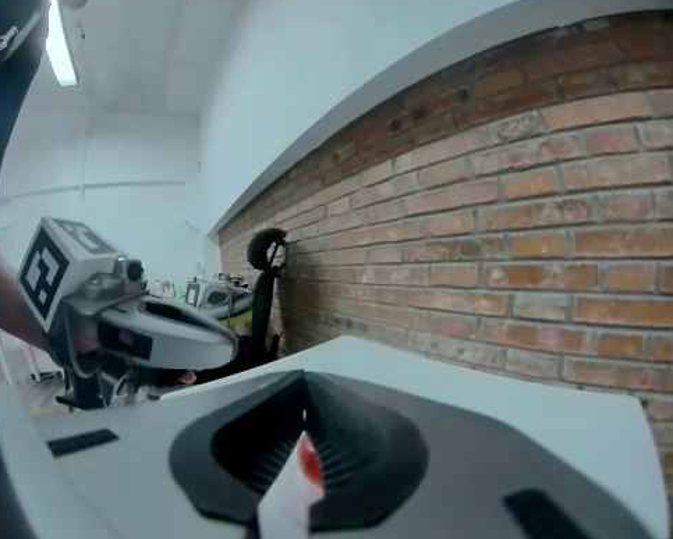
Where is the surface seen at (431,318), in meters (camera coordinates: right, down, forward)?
(0.231, 0.117, 0.489)

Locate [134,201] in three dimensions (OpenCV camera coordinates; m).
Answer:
(-2.017, -0.707, 1.546)

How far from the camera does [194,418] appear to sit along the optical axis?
0.053 m

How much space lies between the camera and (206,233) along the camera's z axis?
6.093ft

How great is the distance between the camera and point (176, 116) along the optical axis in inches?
69.60

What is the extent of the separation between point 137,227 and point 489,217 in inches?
102.06

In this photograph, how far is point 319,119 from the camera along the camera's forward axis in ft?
1.654

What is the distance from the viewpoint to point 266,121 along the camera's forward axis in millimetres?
717

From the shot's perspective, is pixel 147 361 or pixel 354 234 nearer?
pixel 147 361

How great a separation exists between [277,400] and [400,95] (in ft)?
2.185

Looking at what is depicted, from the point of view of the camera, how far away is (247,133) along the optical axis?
87.3 cm

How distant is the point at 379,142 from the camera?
21.14 inches

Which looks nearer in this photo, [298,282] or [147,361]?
[147,361]

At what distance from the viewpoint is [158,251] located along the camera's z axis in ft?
5.622

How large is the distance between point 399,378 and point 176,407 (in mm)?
470

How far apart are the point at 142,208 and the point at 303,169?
6.542ft

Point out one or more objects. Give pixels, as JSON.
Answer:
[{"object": "apple", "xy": [310, 463]}]

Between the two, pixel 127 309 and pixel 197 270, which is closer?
pixel 127 309
